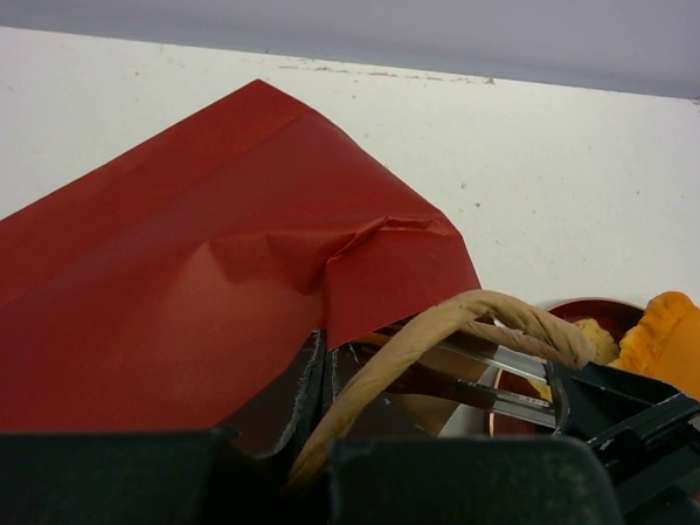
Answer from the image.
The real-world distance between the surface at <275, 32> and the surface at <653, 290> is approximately 531 millimetres.
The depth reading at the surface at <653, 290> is 500 millimetres.
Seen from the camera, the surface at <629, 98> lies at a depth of 675 millimetres.
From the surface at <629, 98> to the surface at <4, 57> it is 792 millimetres.
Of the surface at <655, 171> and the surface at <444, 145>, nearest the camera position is the surface at <444, 145>.
